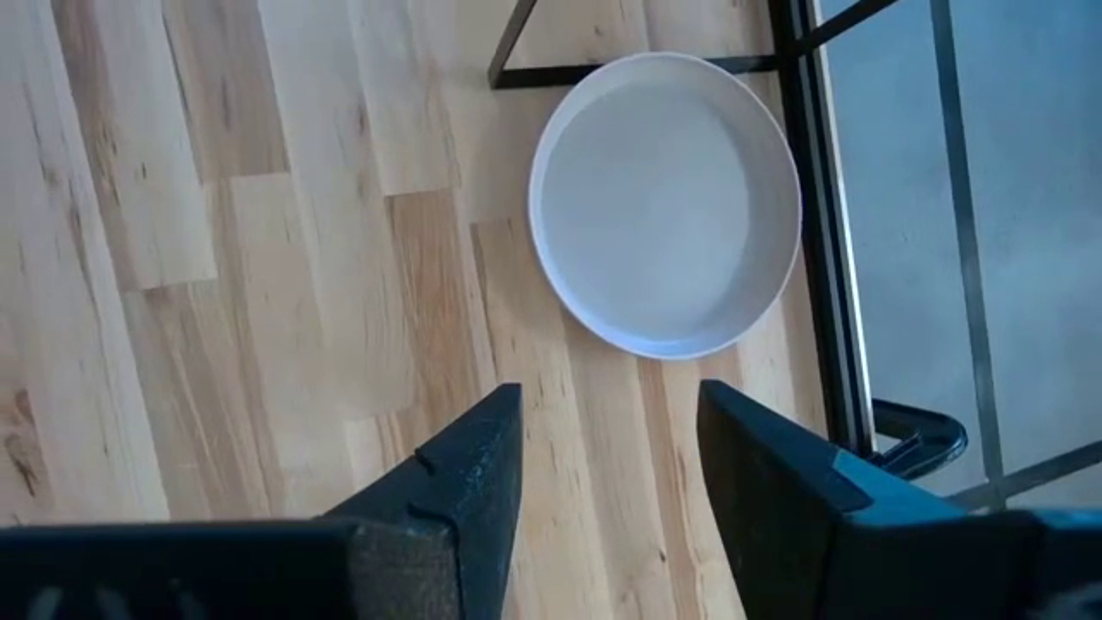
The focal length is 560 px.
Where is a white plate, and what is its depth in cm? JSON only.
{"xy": [663, 186], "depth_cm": 36.2}
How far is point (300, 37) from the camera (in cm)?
29.4
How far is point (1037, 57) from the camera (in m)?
1.69
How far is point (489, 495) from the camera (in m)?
0.07
